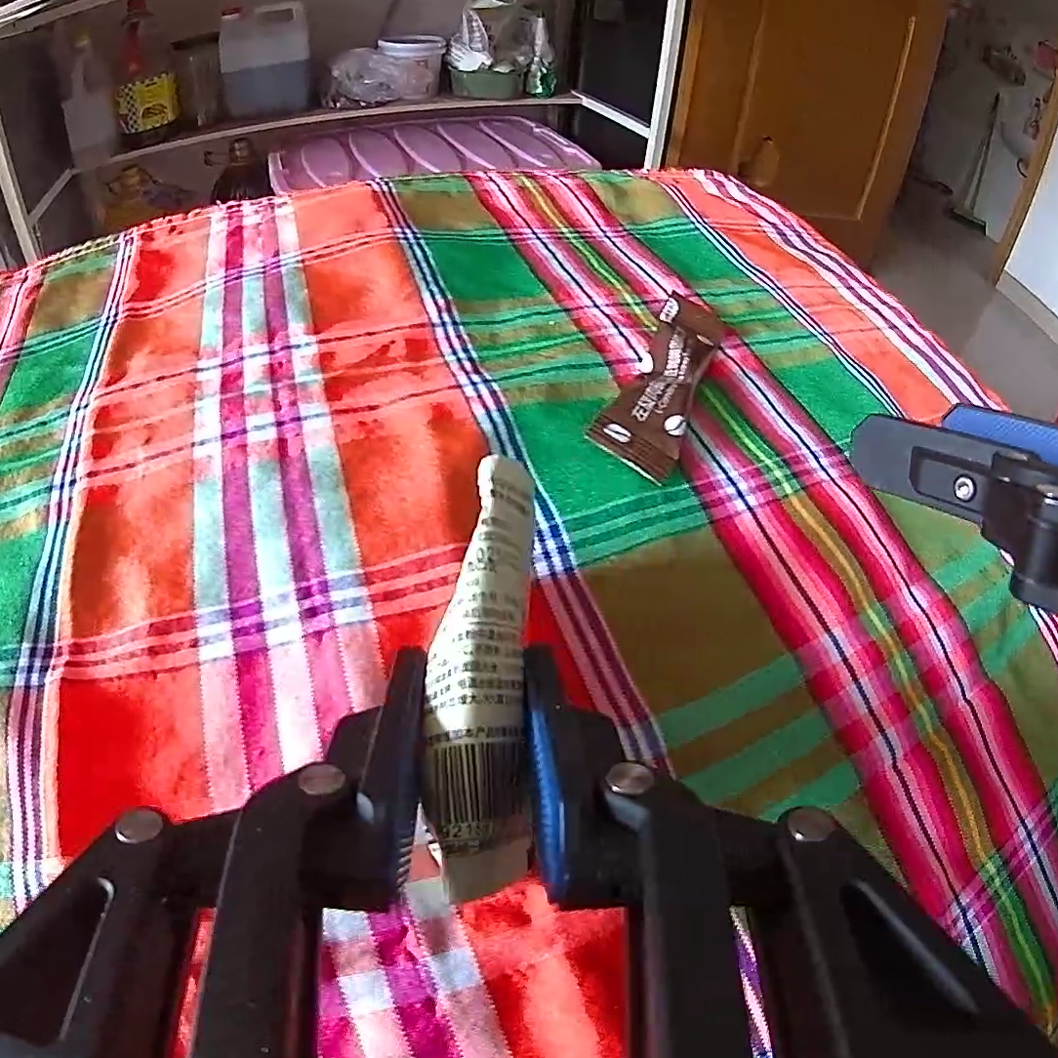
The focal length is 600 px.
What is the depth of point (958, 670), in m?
0.125
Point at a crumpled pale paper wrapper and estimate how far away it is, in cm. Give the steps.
Pixel: (484, 618)
Opposite edges: (426, 677), (523, 678)
Size in the image = sqrt((523 - 426)**2 + (678 - 677)**2) = 97 px
Real size ~ 1.6 cm
Depth = focal length * real size / size in the image = 600 * 1.6 / 97 = 9.9 cm
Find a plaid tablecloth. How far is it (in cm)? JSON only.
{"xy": [88, 520], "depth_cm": 14.8}
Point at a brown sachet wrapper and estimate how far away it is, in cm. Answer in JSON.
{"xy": [661, 387], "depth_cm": 17.8}
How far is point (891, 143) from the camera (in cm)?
101.1
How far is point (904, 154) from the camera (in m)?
1.039
